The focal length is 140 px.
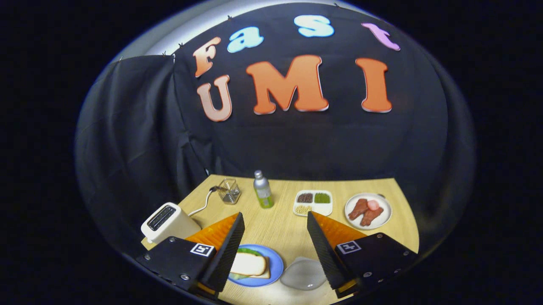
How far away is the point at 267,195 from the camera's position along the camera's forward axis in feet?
1.707

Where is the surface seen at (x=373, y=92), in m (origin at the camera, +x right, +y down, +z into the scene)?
(0.432, -0.336, 0.436)

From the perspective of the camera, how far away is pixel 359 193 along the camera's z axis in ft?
1.510

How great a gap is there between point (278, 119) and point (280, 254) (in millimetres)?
652

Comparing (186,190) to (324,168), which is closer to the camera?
(324,168)

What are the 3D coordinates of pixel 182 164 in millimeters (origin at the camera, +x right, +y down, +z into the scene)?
(-766, 57, 958)

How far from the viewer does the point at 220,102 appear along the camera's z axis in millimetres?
738

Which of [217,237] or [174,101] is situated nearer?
[217,237]

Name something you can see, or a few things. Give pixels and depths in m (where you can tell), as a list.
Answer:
- white toaster (168, 221): 0.299 m
- small wire basket (229, 191)
- bread slice (250, 265)
- white plate (368, 211): 0.381 m
- white divided dish (314, 202): 0.516 m
- blue plate (275, 265)

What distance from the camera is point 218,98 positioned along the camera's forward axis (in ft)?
2.380

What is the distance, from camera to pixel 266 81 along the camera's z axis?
57.9 cm

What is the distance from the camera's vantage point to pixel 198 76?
0.691 metres

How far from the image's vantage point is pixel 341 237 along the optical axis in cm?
8.3

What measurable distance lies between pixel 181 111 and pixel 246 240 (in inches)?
44.69

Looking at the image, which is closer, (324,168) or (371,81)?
(371,81)

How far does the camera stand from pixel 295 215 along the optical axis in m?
0.477

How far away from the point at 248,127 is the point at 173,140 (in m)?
0.681

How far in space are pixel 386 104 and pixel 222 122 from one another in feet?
3.016
